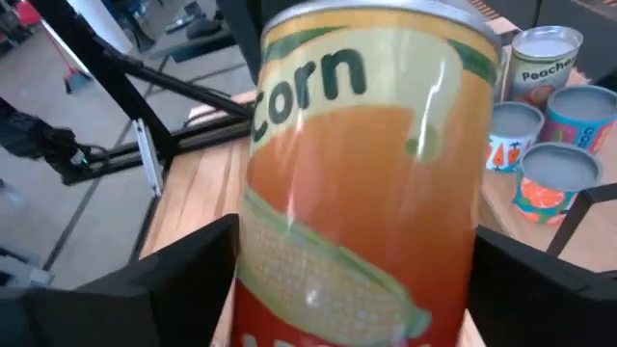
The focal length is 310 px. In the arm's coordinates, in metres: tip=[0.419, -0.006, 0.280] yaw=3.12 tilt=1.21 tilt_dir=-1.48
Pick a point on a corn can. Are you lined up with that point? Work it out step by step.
Corn can: pixel (373, 102)
Going straight down, the gripper lands at: (342, 228)
Error right in the image ~ 0.018 m
Error up in the image ~ -0.008 m (measured in the arm's xy plane; from this camera angle, the point appears above the landing spot)
Image right, in the arm's axes = (cos(yaw), sin(yaw)) = (cos(3.12), sin(3.12)) = (-1.000, 0.022)
Image up, in the arm's axes = (-sin(yaw), cos(yaw)) = (-0.022, -1.000)
Move = error right * image right + error up * image up = 0.018 * (-1.000, 0.022) + (-0.008) * (-0.022, -1.000) = (-0.018, 0.008) m
New position = tip + move = (0.419, -0.006) + (-0.018, 0.008) = (0.401, 0.002) m
Length of the move = sqrt((-0.018)**2 + 0.008**2) = 0.01970 m
Lined up (within 0.02 m)? 0.01970 < 0.02, so yes
